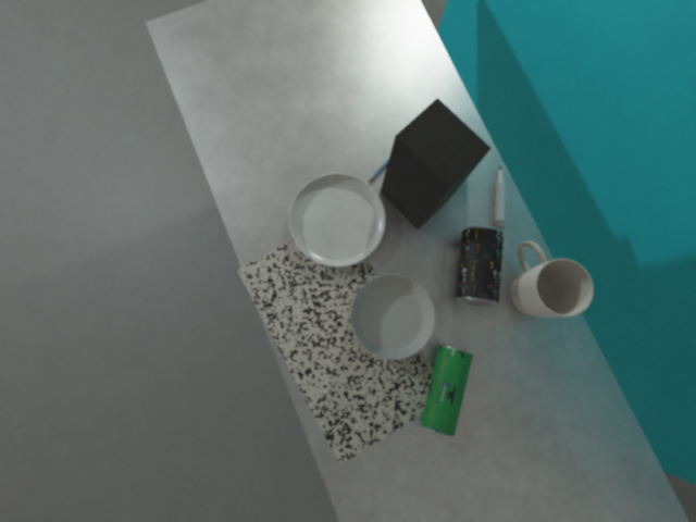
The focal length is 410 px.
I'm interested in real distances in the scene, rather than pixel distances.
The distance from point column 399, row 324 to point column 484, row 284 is 15.1 cm.
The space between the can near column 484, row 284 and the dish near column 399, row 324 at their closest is 3.9 cm.
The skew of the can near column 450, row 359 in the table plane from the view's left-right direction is 74 deg.
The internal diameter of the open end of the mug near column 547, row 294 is 8.0 cm.
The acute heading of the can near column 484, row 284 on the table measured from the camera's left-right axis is 82 deg.
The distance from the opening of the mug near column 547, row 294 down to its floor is 10.1 cm.
